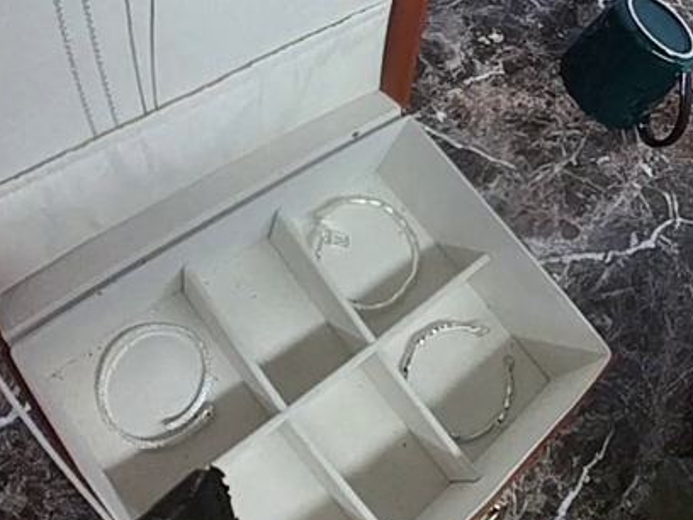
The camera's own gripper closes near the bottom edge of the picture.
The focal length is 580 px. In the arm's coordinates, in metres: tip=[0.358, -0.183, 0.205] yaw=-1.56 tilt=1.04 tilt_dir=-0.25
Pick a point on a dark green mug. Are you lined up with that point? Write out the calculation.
Dark green mug: pixel (634, 55)
Going straight down, the gripper lands at: (284, 509)
Gap right in the picture ~ 0.210 m
Gap up in the picture ~ 0.300 m
Picture right, in the arm's axes = (cos(yaw), sin(yaw)) = (cos(-1.56), sin(-1.56)) = (0.011, -1.000)
Picture up, in the arm's axes = (-sin(yaw), cos(yaw)) = (1.000, 0.011)
Move = gap right * picture right + gap up * picture up = 0.210 * (0.011, -1.000) + 0.300 * (1.000, 0.011) = (0.302, -0.207) m
Goal = tip + move = (0.358, -0.183) + (0.302, -0.207) = (0.660, -0.390) m
Length of the move = sqrt(0.302**2 + (-0.207)**2) = 0.366 m
Lined up (within 0.02 m)? 0.366 >= 0.02, so no
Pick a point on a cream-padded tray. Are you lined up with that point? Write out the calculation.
Cream-padded tray: pixel (354, 483)
Going straight down, the gripper lands at: (284, 509)
Gap right in the picture ~ 0.034 m
Gap up in the picture ~ 0.016 m
Picture right, in the arm's axes = (cos(yaw), sin(yaw)) = (cos(-1.56), sin(-1.56)) = (0.011, -1.000)
Picture up, in the arm's axes = (-sin(yaw), cos(yaw)) = (1.000, 0.011)
Move = gap right * picture right + gap up * picture up = 0.034 * (0.011, -1.000) + 0.016 * (1.000, 0.011) = (0.016, -0.034) m
Goal = tip + move = (0.358, -0.183) + (0.016, -0.034) = (0.374, -0.217) m
Length of the move = sqrt(0.016**2 + (-0.034)**2) = 0.038 m
Lined up (within 0.02 m)? 0.038 >= 0.02, so no
